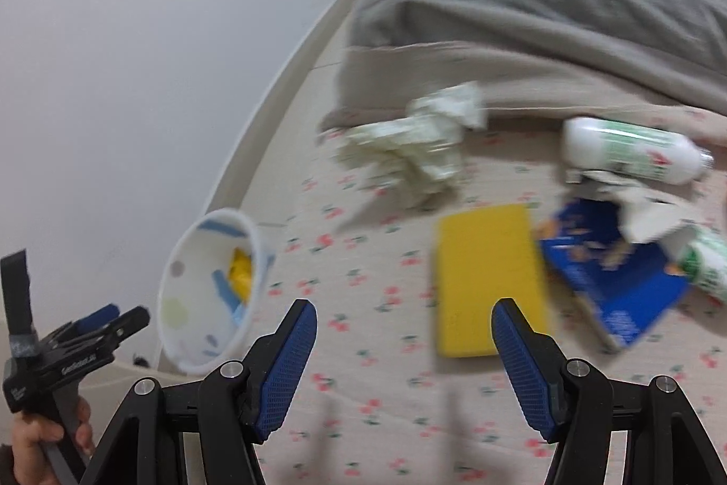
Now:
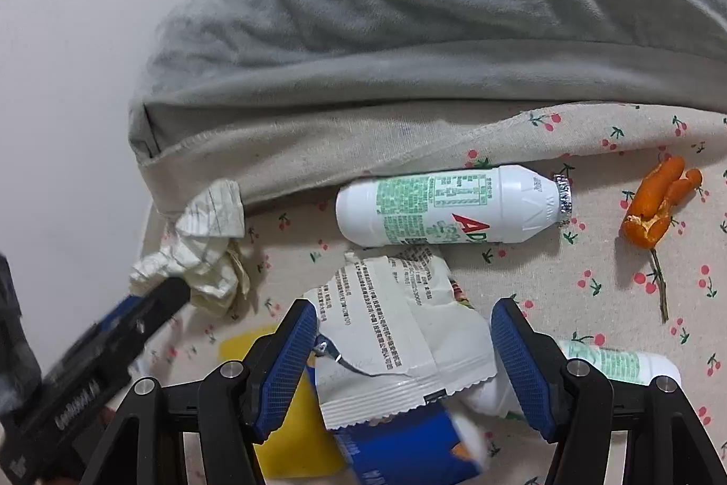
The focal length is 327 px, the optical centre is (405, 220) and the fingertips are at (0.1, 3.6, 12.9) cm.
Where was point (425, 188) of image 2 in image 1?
[632, 131]
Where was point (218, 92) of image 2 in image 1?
[496, 16]
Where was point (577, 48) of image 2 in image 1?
[715, 76]
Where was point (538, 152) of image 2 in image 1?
[691, 132]
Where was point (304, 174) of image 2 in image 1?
[545, 99]
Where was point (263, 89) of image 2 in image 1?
[533, 28]
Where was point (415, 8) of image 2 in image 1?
[639, 19]
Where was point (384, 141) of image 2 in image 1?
[604, 94]
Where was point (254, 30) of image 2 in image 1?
out of view
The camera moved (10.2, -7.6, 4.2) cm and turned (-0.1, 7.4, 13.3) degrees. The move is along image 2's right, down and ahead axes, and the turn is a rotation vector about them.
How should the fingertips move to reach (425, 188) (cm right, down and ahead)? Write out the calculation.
Match in image 1: (632, 131)
Lens distortion: too large to triangulate
Depth ≈ 14.8 cm
Right of the camera = (x − centre x) × depth / focal length = (425 − 405) × 14.8 / 327 = 0.9 cm
Down from the camera = (y − centre y) × depth / focal length = (188 − 220) × 14.8 / 327 = -1.4 cm
From the fingertips = (right, down, depth) − fingertips = (0.9, -1.4, 14.8) − (0.1, 3.6, 12.9) = (0.8, -5.0, 1.9) cm
Between the fingers? no
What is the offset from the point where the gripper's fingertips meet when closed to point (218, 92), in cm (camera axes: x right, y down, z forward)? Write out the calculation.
Match in image 1: (496, 16)
Lens distortion: too large to triangulate
Depth ≈ 14.6 cm
Right of the camera ≈ -10.1 cm
Down from the camera ≈ -7.0 cm
From the fingertips = (right, down, depth) − fingertips = (-10.1, -7.0, 14.6) − (0.1, 3.6, 12.9) = (-10.2, -10.6, 1.7) cm
Between the fingers? no
